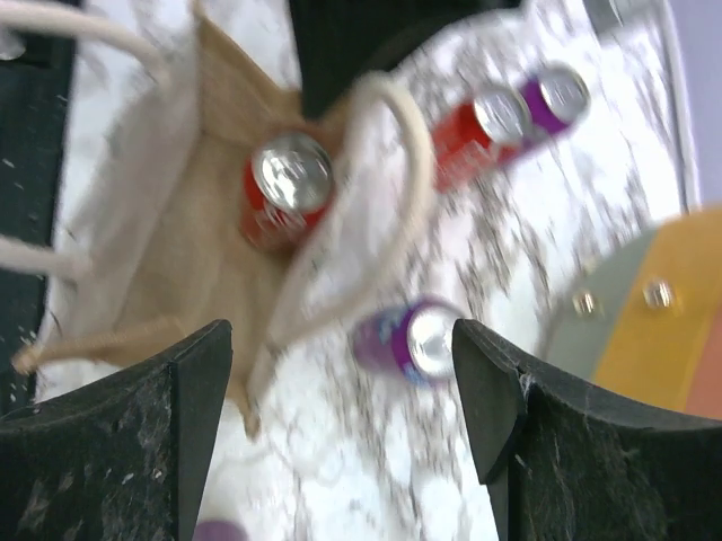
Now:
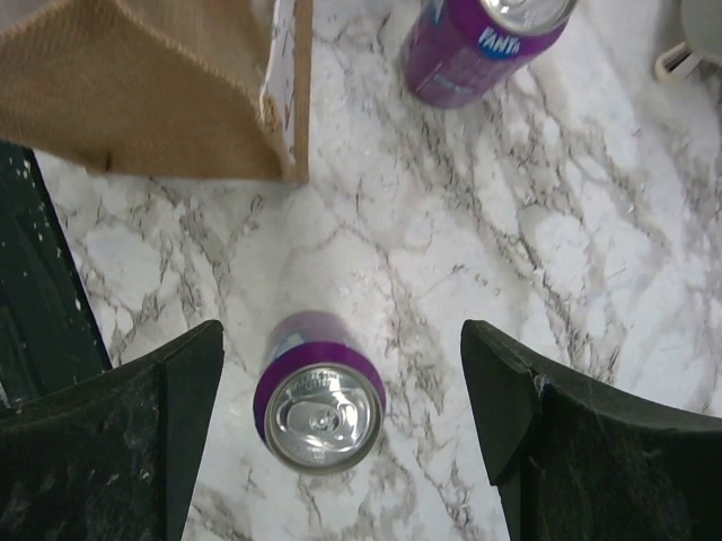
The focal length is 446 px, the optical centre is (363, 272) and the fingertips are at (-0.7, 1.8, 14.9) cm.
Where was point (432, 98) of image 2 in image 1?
[368, 367]
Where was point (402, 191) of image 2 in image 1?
[327, 430]
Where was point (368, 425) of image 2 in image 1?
out of view
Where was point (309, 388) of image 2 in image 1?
out of view
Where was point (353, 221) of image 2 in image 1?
[281, 446]
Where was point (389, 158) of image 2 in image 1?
[324, 401]
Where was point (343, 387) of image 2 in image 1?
out of view
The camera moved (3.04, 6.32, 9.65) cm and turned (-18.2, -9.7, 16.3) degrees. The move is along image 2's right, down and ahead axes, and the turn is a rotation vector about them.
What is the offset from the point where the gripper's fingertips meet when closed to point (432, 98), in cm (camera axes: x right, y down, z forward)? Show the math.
Match in image 1: (368, 367)
Lens distortion: small
With the camera's turn undone = (368, 367) rotated by (18.2, 9.7, -16.3) degrees = (450, 210)
Parallax in y = 210 - 98 = 112 px
Pixels from centre = 210 - 272 = -62 px
Depth = (focal length * move down - pixels from centre * move ahead) / parallax = (446 * 6.32 - (-62) * 9.65) / 112 = (2818.72 - (-598.3)) / 112 = 3417.02 / 112 = 30.5 cm
Right of the camera = (x - centre x) * depth / focal length = (432 - 363) * 30.5 / 446 = 4.7 cm
Down from the camera = (y - centre y) * depth / focal length = (98 - 272) * 30.5 / 446 = -11.9 cm
From the fingertips = (right, down, depth) - fingertips = (4.7, -11.9, 30.5) - (-0.7, 1.8, 14.9) = (5.4, -13.7, 15.6) cm
Would the fingertips close on that exact spot? no
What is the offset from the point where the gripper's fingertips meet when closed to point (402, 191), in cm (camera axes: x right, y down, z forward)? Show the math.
Match in image 1: (327, 430)
Lens distortion: small
With the camera's turn undone = (327, 430) rotated by (18.2, 9.7, -16.3) degrees = (426, 277)
Parallax in y = 277 - 191 = 86 px
Pixels from centre = 277 - 272 = 5 px
Depth = (focal length * move down - pixels from centre * move ahead) / parallax = (446 * 6.32 - 5 * 9.65) / 86 = (2818.72 - 48.25) / 86 = 2770.47 / 86 = 32.2 cm
Right of the camera = (x - centre x) * depth / focal length = (402 - 363) * 32.2 / 446 = 2.8 cm
Down from the camera = (y - centre y) * depth / focal length = (191 - 272) * 32.2 / 446 = -5.8 cm
From the fingertips = (right, down, depth) - fingertips = (2.8, -5.8, 32.2) - (-0.7, 1.8, 14.9) = (3.5, -7.6, 17.3) cm
Would the fingertips close on that exact spot? no
